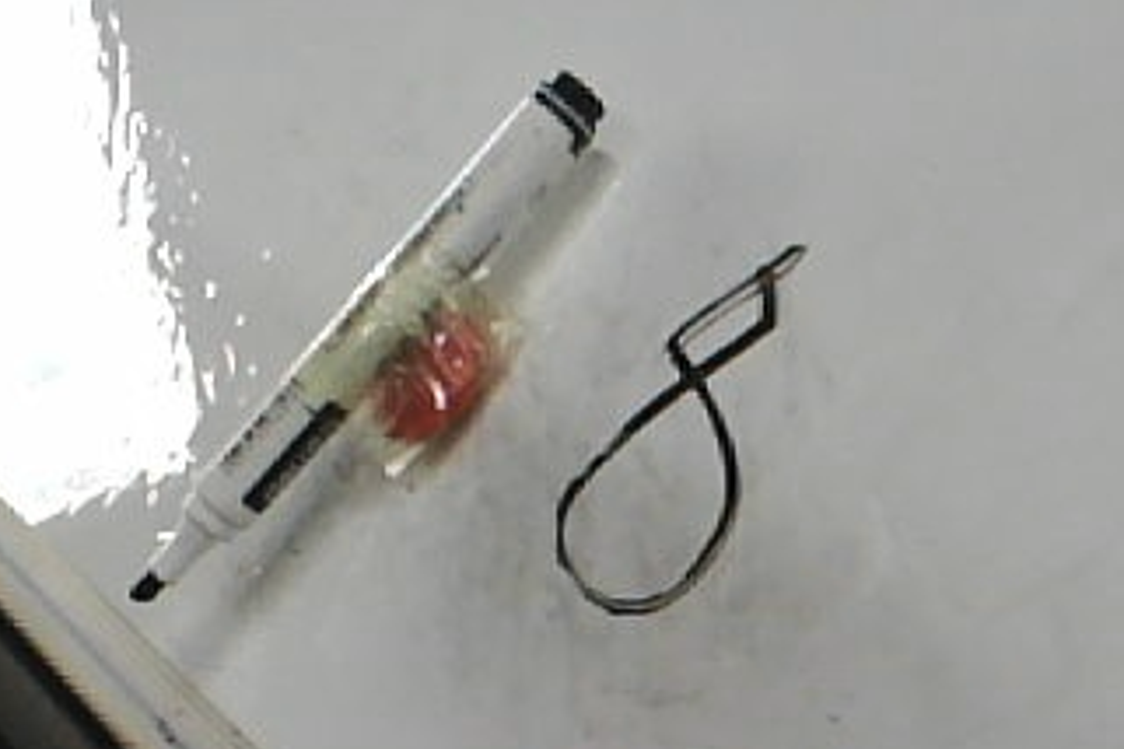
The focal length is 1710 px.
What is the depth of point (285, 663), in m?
0.36
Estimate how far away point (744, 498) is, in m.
0.30
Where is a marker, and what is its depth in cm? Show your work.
Pixel: (537, 145)
Edges: (141, 601), (591, 88)
Size in pixels = sqrt((591 - 141)**2 + (601 - 88)**2) = 682 px
Actual size ~ 14.7 cm
Distance from the camera = focal length * actual size / size in pixels = 1710 * 14.7 / 682 = 36.9 cm
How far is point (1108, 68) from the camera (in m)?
0.28
